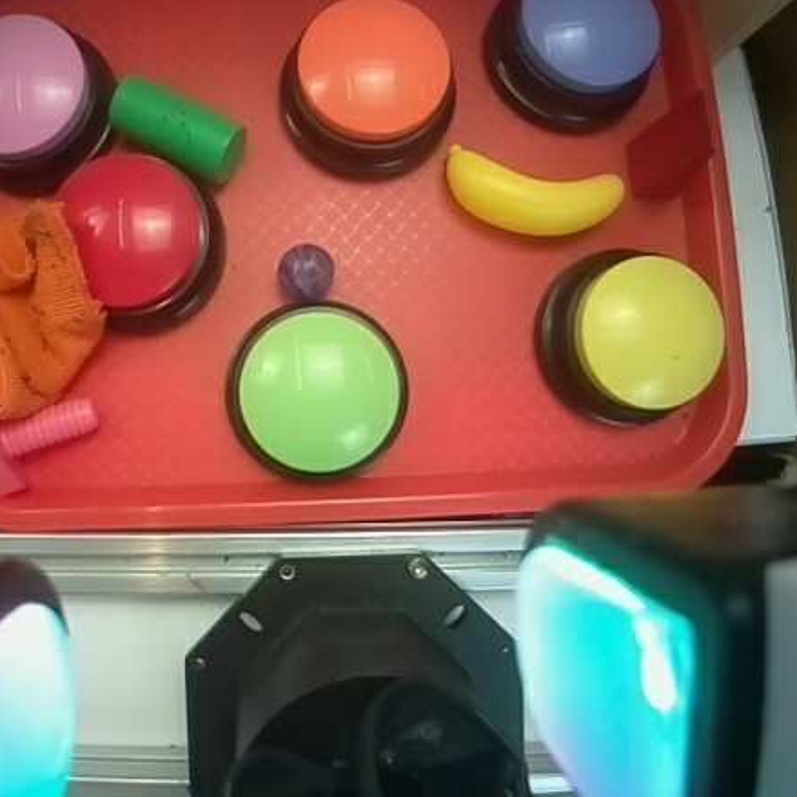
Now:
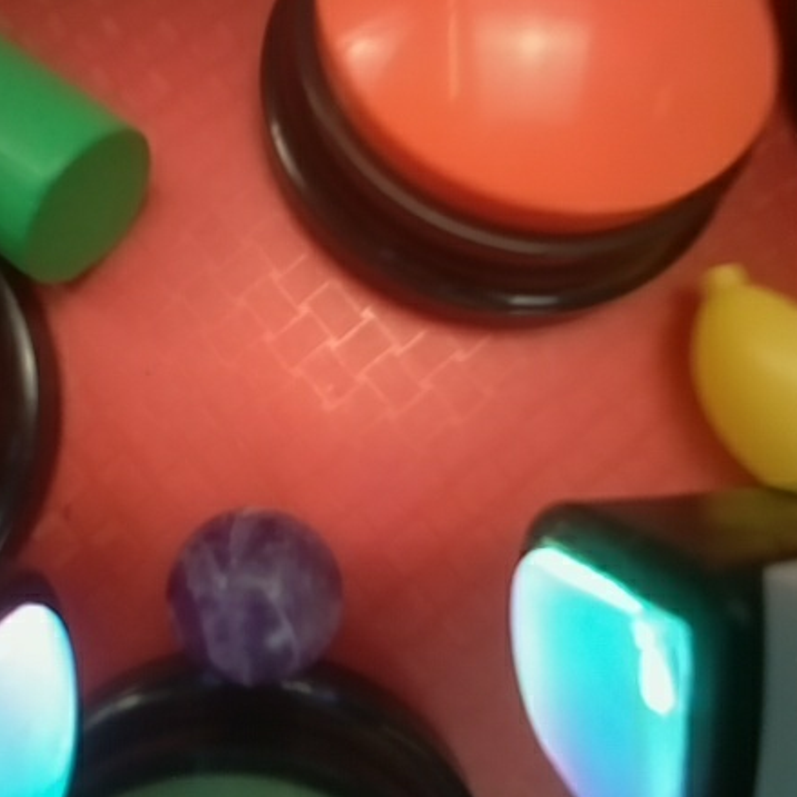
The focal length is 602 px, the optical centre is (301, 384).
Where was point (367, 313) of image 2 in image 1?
[331, 182]
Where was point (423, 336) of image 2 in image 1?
[352, 187]
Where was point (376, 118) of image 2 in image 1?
[323, 114]
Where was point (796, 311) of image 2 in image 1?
[477, 156]
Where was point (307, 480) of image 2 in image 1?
[317, 242]
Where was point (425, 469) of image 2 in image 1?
[358, 233]
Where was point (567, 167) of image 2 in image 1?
[381, 121]
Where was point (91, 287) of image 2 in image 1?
[229, 187]
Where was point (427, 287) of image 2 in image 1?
[349, 167]
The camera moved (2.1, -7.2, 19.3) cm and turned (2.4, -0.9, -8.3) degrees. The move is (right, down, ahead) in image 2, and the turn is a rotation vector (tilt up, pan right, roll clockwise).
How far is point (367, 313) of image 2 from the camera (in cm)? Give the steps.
Same point in image 1: (331, 182)
Lens distortion: small
Corrected for the turn = (331, 182) rotated by (-2.4, 0.9, 8.3) degrees = (367, 216)
Disparity in y = 216 - 313 = -97 px
Pixels from centre = 216 - 384 = -168 px
Depth = (focal length * move down - pixels from centre * move ahead) / disparity = (602 * (-7.2) - (-168) * 19.3) / (-97) = (-4334.4 - (-3242.4)) / (-97) = -1092 / (-97) = 11.3 cm
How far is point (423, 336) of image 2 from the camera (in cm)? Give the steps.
Same point in image 1: (352, 187)
Lens distortion: small
Corrected for the turn = (352, 187) rotated by (-2.4, 0.9, 8.3) degrees = (387, 224)
Disparity in y = 224 - 336 = -112 px
Pixels from centre = 224 - 384 = -160 px
Depth = (focal length * move down - pixels from centre * move ahead) / disparity = (602 * (-7.2) - (-160) * 19.3) / (-112) = (-4334.4 - (-3088)) / (-112) = -1246.4 / (-112) = 11.1 cm
